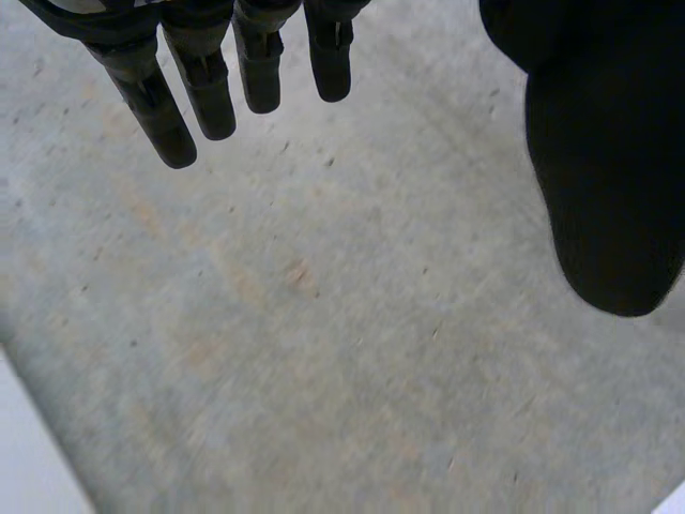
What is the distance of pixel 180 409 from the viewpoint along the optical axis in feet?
1.512

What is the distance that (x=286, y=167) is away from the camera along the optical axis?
513mm

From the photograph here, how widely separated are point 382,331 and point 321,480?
167 mm

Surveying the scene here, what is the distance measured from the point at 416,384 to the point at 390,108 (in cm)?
32.9

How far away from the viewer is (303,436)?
0.446m

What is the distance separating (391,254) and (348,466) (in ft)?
0.759

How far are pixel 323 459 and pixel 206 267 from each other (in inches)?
9.92

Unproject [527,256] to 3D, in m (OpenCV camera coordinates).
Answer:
(0.205, -0.005, 0.467)

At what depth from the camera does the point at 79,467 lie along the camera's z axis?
1.495ft

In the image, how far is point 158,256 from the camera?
1.644 ft

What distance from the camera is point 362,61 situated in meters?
0.536

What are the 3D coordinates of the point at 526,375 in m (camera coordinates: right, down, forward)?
(0.193, 0.121, 0.441)

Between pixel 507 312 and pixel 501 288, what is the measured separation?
0.026 m

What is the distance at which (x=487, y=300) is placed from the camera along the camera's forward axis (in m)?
0.460

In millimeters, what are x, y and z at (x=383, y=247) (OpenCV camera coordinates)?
(46, -15, 482)

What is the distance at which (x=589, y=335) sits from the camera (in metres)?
0.445

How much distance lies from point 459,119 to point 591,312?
26.6cm

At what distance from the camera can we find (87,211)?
1.712 feet
